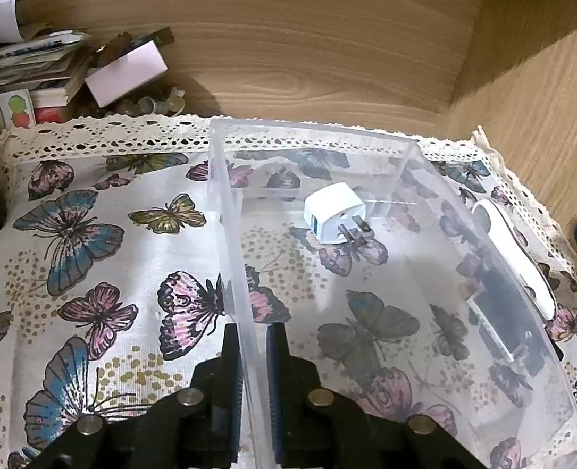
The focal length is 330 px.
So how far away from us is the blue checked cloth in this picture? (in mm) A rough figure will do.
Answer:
The camera can't see the blue checked cloth from here.
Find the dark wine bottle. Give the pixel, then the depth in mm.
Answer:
I can't see the dark wine bottle here.
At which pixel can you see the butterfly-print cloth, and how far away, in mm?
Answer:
(85, 279), 179 mm
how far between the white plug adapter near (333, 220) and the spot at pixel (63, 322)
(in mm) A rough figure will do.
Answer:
191 mm
